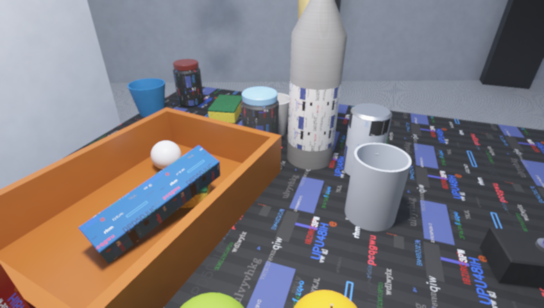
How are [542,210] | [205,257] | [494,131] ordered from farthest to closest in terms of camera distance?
[494,131] > [542,210] > [205,257]

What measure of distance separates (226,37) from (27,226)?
244.4cm

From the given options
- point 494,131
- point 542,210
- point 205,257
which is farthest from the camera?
point 494,131

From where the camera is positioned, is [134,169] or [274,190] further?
[134,169]

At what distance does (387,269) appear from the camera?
0.395 metres

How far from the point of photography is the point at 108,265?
1.287 feet

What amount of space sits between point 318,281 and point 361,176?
14.6 centimetres

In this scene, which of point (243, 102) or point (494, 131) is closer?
point (243, 102)

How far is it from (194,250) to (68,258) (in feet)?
0.558

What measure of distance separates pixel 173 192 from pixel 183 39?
2.492 metres

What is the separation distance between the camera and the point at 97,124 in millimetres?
1077

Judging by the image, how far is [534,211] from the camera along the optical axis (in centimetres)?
48.9

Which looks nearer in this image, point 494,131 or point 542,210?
point 542,210

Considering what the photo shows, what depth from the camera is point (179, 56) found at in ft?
8.827

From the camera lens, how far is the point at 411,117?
78.1cm

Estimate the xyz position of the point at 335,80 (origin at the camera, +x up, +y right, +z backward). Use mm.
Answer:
(118, 103, -504)

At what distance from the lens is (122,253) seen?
0.409m

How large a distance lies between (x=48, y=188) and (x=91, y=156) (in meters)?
0.074

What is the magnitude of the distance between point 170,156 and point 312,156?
0.250 m

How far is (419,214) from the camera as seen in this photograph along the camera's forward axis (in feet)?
1.577

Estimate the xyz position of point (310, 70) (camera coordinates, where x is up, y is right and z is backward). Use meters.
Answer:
(0.130, 0.060, -0.488)

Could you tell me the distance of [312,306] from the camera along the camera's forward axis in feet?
0.922

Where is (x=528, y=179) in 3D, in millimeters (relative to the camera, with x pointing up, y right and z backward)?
(-47, 459, -560)
